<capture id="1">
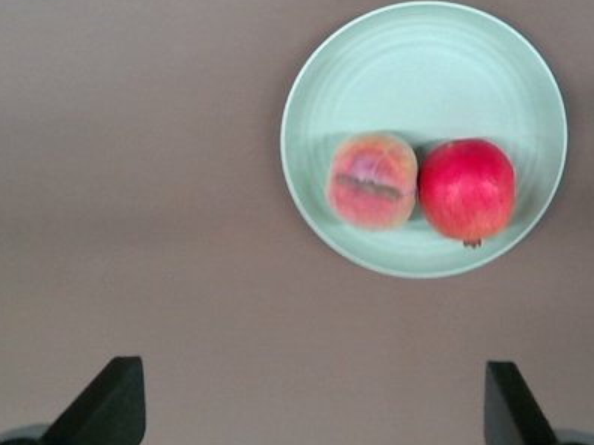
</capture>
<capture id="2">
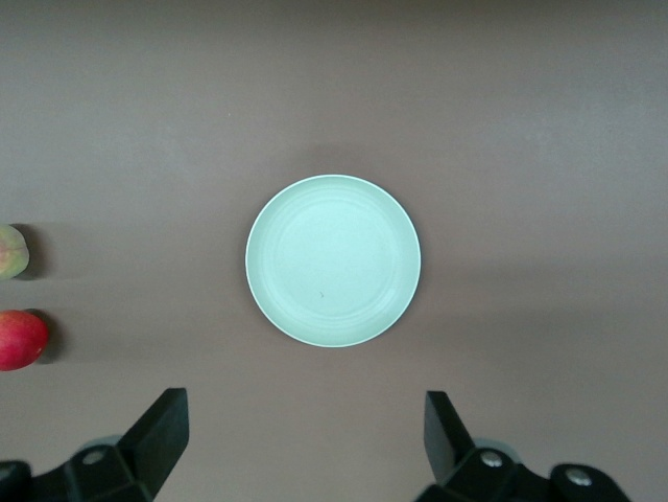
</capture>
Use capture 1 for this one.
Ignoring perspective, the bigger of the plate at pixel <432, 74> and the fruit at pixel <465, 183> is the plate.
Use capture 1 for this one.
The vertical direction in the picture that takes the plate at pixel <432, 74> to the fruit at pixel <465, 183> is down.
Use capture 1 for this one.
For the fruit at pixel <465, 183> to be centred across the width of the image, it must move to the left.
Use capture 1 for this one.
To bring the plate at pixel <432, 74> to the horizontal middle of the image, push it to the left.
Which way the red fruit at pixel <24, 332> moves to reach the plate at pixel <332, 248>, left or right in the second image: right.
